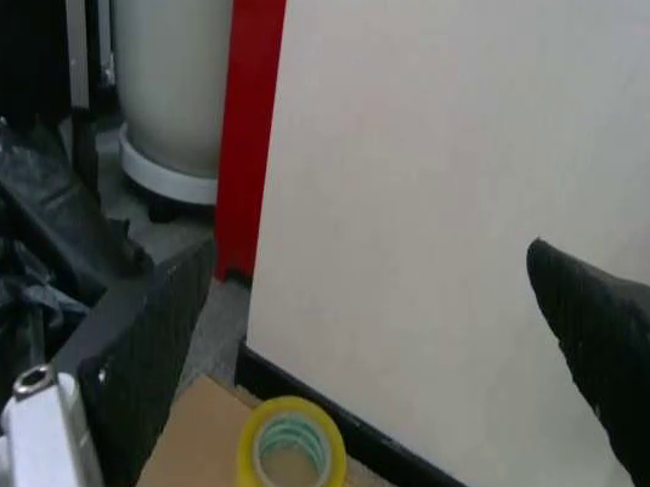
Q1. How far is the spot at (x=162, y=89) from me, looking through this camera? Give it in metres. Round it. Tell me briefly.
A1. The depth is 0.77 meters.

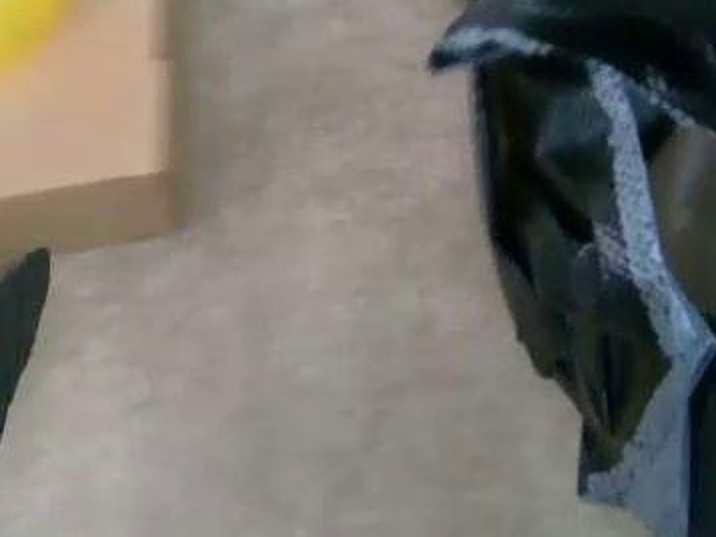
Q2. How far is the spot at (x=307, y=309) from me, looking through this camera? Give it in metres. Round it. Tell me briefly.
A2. The depth is 0.41 meters.

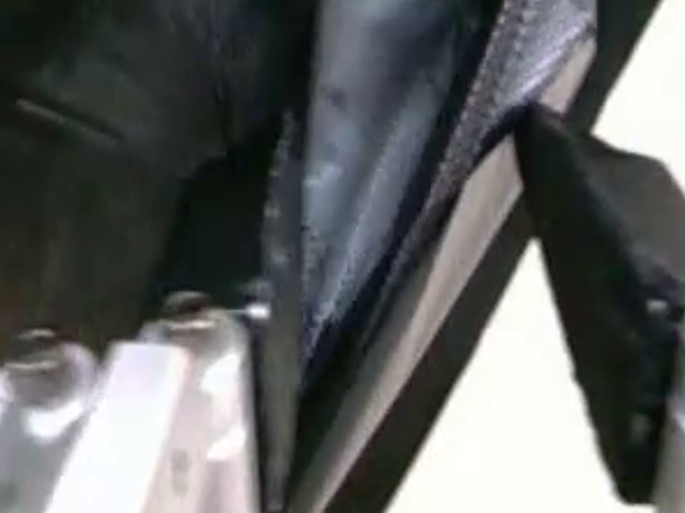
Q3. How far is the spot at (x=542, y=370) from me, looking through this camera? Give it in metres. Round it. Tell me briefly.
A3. The depth is 0.33 meters.

